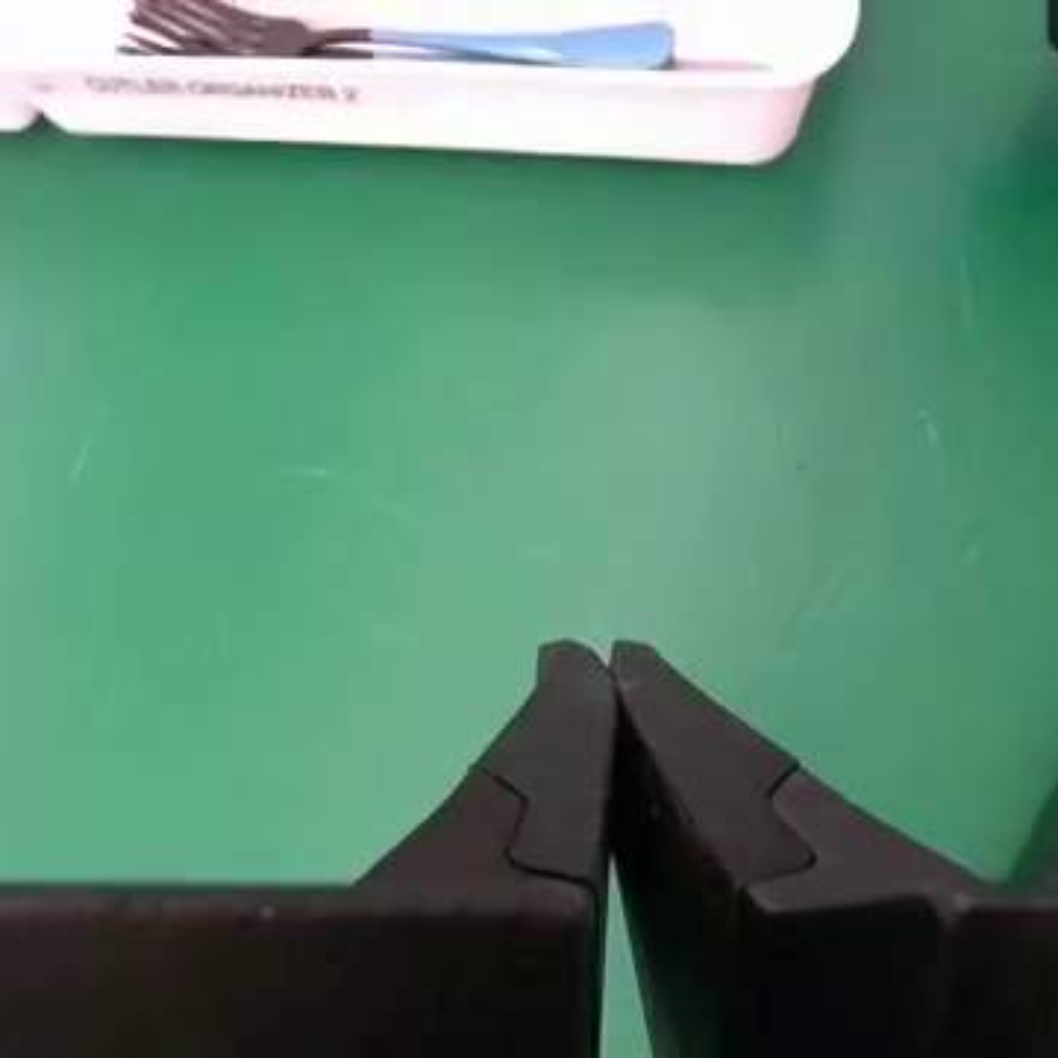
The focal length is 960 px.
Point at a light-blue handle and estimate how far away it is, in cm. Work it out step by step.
Pixel: (627, 45)
Opposite edges: (392, 45), (671, 45)
Size in the image = 671 - 392 = 279 px
Real size ~ 8.9 cm
Depth = focal length * real size / size in the image = 960 * 8.9 / 279 = 30.6 cm
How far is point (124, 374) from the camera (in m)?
0.297
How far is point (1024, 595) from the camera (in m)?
0.233
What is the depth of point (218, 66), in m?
0.268
